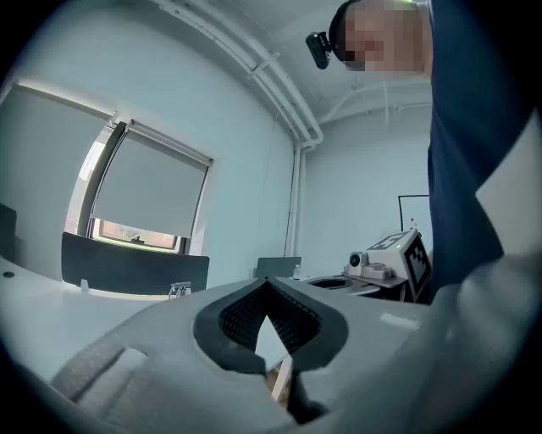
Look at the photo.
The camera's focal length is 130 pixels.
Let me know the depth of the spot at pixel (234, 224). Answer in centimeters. 100.6 centimeters
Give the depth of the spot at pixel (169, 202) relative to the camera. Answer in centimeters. 78.7 centimeters
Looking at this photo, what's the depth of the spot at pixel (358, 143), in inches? 60.1 inches
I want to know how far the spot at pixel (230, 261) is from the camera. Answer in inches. 37.9 inches
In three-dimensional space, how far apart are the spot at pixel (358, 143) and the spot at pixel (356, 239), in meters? 1.396 meters
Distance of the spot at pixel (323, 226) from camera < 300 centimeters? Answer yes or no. Yes
